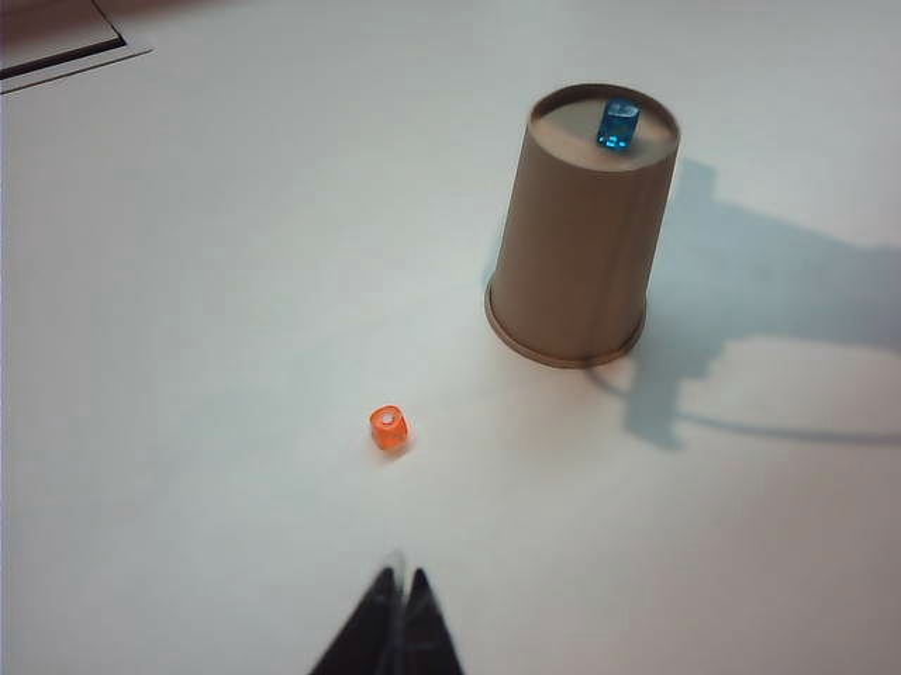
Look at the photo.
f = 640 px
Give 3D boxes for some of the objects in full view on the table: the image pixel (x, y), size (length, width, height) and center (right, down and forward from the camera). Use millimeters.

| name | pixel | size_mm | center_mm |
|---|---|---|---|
| brown paper cup | [568, 286] | [62, 59, 92] | [49, -38, 253] |

